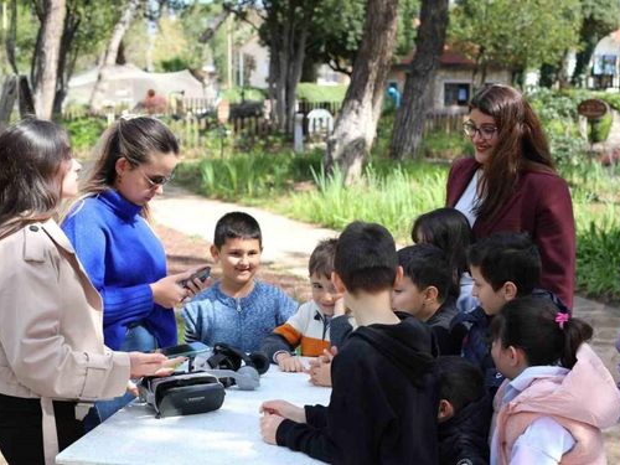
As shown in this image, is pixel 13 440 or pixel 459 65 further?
pixel 459 65

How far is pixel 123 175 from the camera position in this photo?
329 cm

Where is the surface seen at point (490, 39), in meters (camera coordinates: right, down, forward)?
(6.18, -6.63, 33.13)

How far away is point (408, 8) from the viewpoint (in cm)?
3574

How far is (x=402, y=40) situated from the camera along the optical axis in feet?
123

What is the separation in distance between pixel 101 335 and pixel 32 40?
5038 centimetres

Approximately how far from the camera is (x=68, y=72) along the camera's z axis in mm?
41102

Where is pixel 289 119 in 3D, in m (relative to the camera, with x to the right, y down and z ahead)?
(-0.60, -3.29, 28.21)

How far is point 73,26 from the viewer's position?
3176 centimetres

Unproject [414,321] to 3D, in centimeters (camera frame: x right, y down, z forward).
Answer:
(27, 23, 253)

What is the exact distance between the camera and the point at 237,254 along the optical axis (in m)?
4.00

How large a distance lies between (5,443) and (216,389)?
25.8 inches

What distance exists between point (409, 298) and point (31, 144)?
1.39m

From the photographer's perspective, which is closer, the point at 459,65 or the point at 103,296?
the point at 103,296

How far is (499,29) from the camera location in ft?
107

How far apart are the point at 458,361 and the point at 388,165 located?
12.6 m

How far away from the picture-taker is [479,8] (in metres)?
32.3

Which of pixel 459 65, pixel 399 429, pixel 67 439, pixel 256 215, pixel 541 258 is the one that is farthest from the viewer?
pixel 459 65

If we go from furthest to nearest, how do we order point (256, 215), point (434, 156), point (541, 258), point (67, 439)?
point (434, 156)
point (256, 215)
point (541, 258)
point (67, 439)

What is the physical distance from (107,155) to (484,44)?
31545 mm

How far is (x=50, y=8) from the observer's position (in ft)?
50.4

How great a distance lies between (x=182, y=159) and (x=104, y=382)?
19.3m
